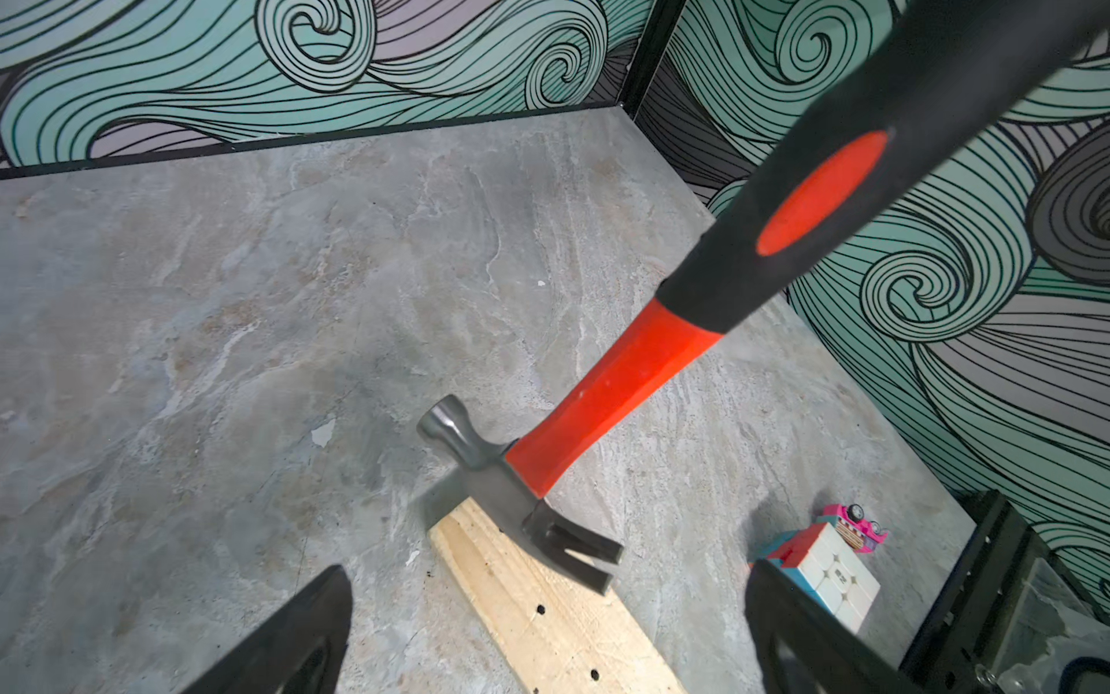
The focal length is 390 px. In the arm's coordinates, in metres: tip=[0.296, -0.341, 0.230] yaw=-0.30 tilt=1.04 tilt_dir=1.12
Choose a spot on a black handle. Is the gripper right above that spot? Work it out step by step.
Black handle: at (965, 54)
Spot straight below the gripper: (475, 596)
Offset right in the image ≈ 0.057 m
Offset up in the image ≈ 0.074 m
Image right, in the arm's axes = (cos(yaw), sin(yaw)) = (cos(-0.30), sin(-0.30)) = (0.955, -0.296)
Image up, in the arm's axes = (-sin(yaw), cos(yaw)) = (0.296, 0.955)
Move = offset right × image right + offset up × image up = 0.057 × (0.955, -0.296) + 0.074 × (0.296, 0.955) = (0.076, 0.054) m
Goal = tip + move = (0.296, -0.341) + (0.076, 0.054) = (0.372, -0.287) m
Length of the move = √(0.076² + 0.054²) = 0.093 m
Lined up (within 0.02 m)? 0.093 ≥ 0.02, so no
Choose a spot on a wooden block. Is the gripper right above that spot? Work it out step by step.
Wooden block: at (568, 644)
Spot straight below the gripper: (475, 596)
Offset right in the image ≈ 0.062 m
Offset up in the image ≈ -0.025 m
Image right, in the arm's axes = (cos(yaw), sin(yaw)) = (cos(-0.30), sin(-0.30)) = (0.955, -0.296)
Image up, in the arm's axes = (-sin(yaw), cos(yaw)) = (0.296, 0.955)
Move = offset right × image right + offset up × image up = 0.062 × (0.955, -0.296) + (-0.025) × (0.296, 0.955) = (0.052, -0.042) m
Goal = tip + move = (0.296, -0.341) + (0.052, -0.042) = (0.348, -0.383) m
Length of the move = √(0.052² + (-0.042)²) = 0.067 m
Lined up (within 0.02 m)? 0.067 ≥ 0.02, so no
